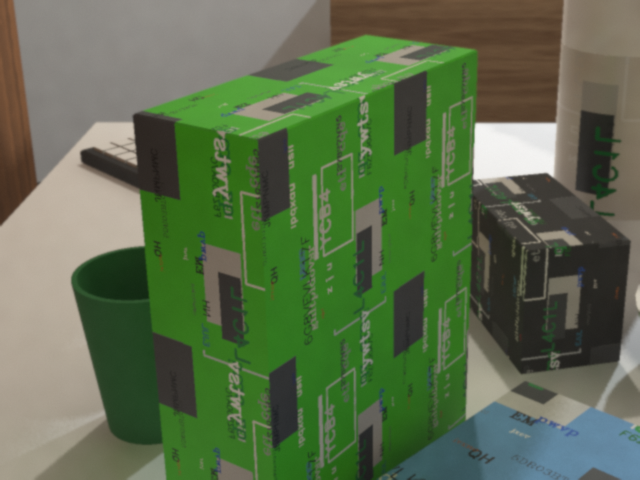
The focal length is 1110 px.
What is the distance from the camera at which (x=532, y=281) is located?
2.072 feet

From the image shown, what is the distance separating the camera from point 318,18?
3227mm

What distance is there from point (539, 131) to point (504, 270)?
45.7 centimetres

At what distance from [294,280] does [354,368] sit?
0.072 metres

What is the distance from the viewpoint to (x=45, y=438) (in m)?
0.604

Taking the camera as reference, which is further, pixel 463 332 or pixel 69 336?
pixel 69 336

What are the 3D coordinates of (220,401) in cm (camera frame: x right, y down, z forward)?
(-4.2, 6.7, 46.2)

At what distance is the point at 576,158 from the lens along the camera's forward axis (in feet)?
2.518

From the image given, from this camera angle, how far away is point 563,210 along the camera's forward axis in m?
0.679

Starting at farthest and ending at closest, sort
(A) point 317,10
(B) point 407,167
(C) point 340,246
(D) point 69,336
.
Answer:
1. (A) point 317,10
2. (D) point 69,336
3. (B) point 407,167
4. (C) point 340,246

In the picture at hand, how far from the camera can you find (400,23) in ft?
8.879

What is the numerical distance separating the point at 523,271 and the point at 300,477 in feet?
0.713

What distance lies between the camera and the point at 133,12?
3.102 meters

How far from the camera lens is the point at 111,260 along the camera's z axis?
60.9cm

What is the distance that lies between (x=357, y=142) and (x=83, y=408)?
0.882 feet

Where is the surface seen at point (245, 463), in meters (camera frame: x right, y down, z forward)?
(-0.031, 0.094, 0.466)
